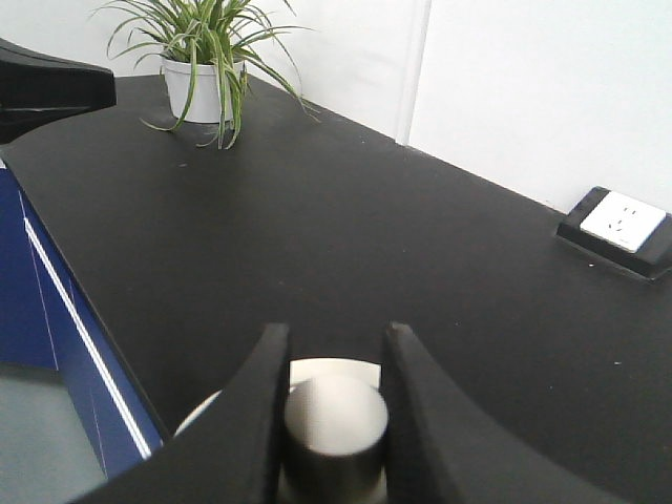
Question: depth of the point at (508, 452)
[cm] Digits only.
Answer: 7.4

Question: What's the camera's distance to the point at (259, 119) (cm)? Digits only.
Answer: 122.2

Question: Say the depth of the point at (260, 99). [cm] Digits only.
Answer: 137.1

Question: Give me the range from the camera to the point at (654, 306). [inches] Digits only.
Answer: 26.8

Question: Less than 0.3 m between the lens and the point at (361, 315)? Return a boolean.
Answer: false

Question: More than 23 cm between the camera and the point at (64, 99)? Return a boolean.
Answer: true

